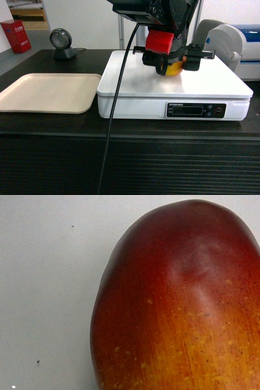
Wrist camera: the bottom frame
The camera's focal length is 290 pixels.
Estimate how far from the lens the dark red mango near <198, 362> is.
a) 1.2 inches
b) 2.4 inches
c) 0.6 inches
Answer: b
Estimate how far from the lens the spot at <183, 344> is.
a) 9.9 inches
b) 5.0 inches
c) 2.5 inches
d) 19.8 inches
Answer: c
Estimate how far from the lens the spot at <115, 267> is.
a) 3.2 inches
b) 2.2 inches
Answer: a
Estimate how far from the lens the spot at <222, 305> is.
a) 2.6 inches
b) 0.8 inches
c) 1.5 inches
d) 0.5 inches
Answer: a
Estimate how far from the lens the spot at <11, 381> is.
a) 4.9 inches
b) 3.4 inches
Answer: a
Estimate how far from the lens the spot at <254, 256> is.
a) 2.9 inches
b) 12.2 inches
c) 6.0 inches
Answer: a
